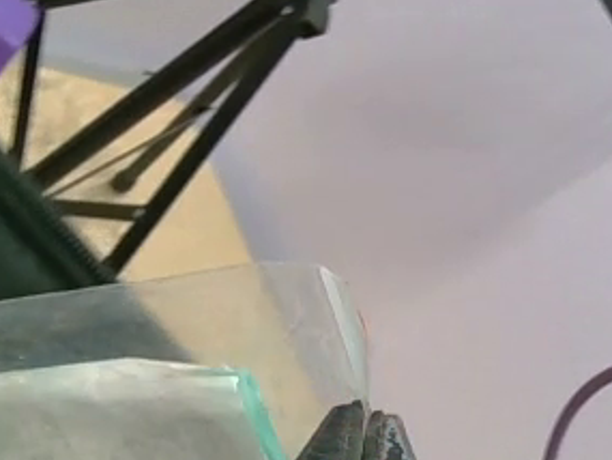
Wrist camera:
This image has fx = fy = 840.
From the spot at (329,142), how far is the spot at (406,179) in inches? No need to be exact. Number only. 4
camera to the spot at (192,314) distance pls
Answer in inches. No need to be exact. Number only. 7
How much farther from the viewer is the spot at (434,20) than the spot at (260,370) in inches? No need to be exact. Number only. 26
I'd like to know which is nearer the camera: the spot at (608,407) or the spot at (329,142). spot at (608,407)
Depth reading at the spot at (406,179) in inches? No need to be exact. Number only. 32
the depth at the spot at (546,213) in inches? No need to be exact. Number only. 29
